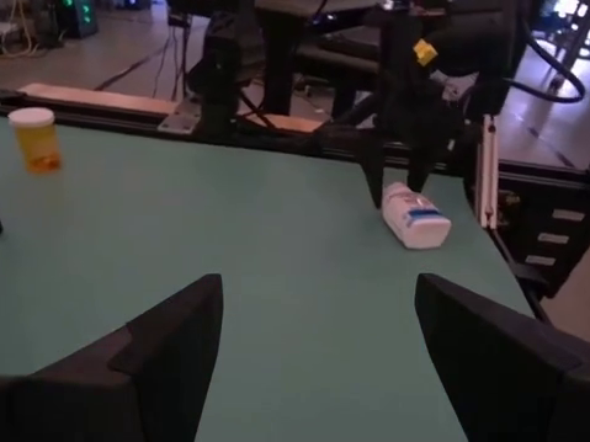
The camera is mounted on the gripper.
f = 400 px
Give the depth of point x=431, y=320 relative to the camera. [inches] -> 3.8 inches.
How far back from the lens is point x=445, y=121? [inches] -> 15.6 inches.
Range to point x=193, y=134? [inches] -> 23.6 inches.
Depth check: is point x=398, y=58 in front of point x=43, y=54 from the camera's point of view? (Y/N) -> Y.
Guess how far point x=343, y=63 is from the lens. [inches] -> 38.6 inches.
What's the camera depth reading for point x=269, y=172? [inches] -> 22.2 inches.
